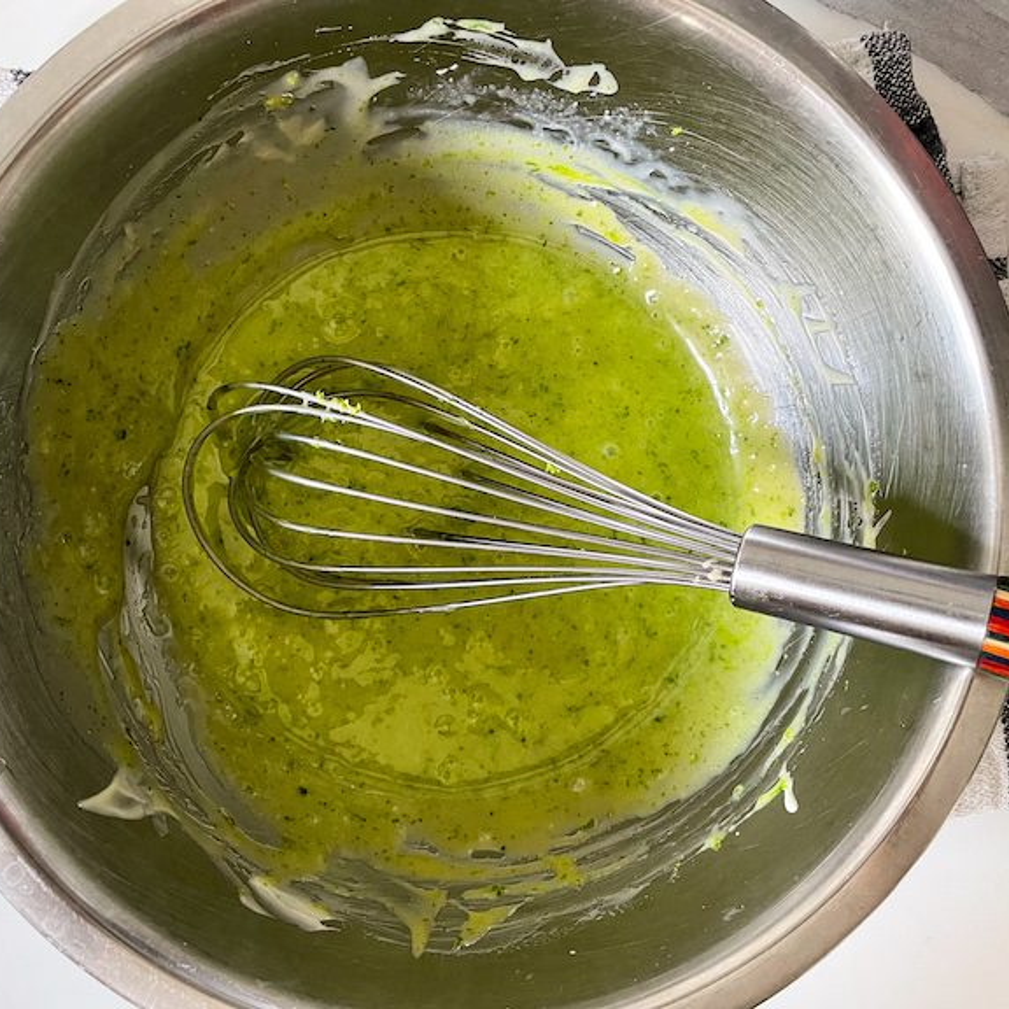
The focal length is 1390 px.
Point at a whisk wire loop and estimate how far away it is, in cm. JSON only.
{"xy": [449, 503], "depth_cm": 34.7}
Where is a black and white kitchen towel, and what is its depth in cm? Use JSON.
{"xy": [881, 67], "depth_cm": 32.1}
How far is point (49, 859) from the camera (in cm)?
27.4
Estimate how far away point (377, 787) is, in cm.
34.1
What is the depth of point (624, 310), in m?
0.354
